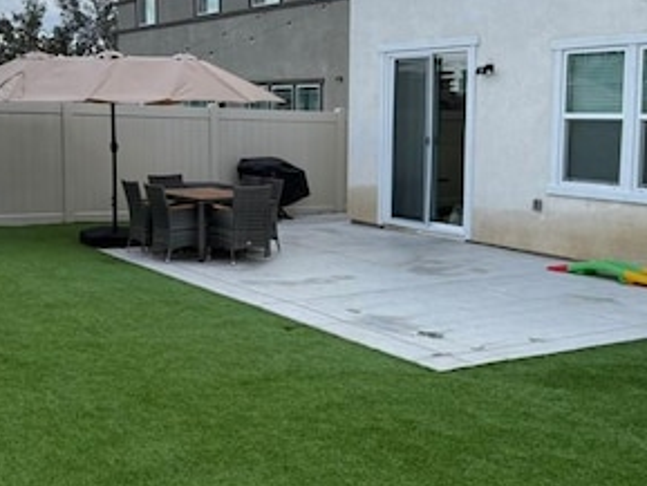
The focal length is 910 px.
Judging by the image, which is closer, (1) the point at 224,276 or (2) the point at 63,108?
(1) the point at 224,276

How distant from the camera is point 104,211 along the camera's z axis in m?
13.2

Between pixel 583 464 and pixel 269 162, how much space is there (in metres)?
10.0

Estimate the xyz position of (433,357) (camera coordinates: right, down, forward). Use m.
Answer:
(0.69, 0.71, 5.72)

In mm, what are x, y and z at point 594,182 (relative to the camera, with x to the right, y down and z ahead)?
(2812, -629, 9404)

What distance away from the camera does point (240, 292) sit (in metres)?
7.81

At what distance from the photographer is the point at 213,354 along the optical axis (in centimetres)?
570

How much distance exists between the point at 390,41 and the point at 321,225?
272 cm

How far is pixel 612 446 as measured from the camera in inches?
165

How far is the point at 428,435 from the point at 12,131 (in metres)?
9.65

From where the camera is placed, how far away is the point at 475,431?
4.38 m

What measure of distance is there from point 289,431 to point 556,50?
657 cm

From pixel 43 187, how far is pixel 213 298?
6.08m

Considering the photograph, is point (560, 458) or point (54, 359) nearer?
point (560, 458)

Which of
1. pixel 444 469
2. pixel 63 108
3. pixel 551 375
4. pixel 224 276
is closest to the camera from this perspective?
pixel 444 469

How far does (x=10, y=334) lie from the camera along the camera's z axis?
243 inches

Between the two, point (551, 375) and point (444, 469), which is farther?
point (551, 375)

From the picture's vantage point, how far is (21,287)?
7.89m

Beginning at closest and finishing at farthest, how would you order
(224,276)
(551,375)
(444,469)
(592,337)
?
(444,469) → (551,375) → (592,337) → (224,276)

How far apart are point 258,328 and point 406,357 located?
48.1 inches

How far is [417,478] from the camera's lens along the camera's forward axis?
3.81m

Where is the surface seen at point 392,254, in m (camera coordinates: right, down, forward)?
(0.77, 0.12, 10.09)

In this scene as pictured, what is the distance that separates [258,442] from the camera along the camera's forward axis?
13.7 feet
